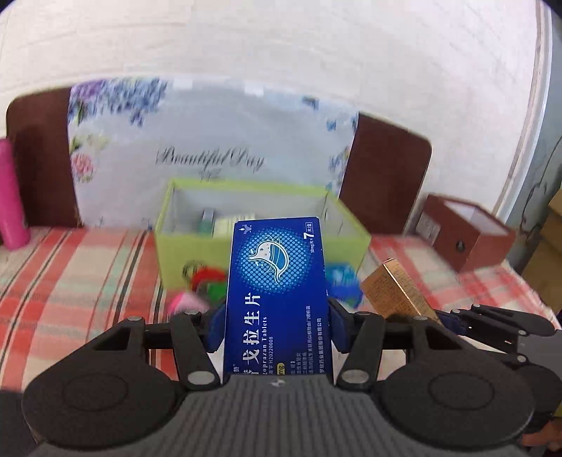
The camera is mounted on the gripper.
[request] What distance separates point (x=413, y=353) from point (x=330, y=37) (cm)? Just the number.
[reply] 44.8
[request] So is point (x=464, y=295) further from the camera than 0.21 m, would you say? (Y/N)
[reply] Y
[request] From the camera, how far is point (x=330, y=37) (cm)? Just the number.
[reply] 32.7
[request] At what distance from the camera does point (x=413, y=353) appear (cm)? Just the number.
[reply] 6.8
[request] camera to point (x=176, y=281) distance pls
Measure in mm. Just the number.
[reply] 304
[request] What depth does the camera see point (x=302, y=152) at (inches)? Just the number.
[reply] 16.3
